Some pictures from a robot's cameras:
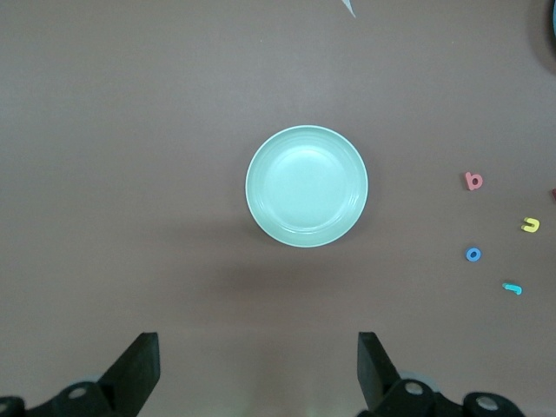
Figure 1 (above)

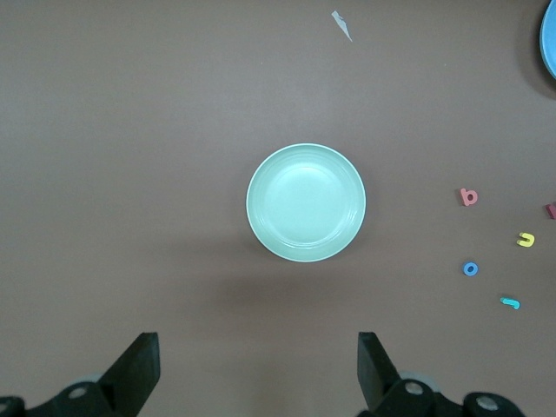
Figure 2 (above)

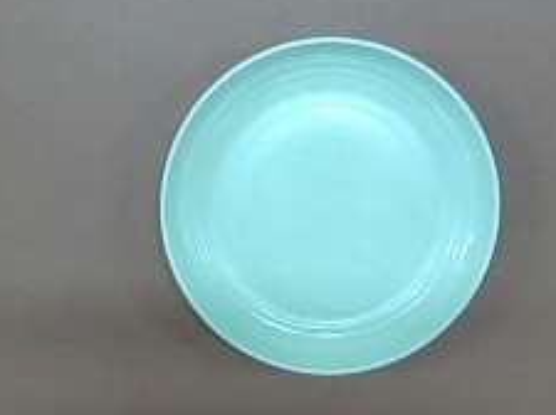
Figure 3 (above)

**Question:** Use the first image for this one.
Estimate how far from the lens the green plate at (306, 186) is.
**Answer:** 56.3 cm

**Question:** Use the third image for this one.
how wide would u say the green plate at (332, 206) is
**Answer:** 19.8 cm

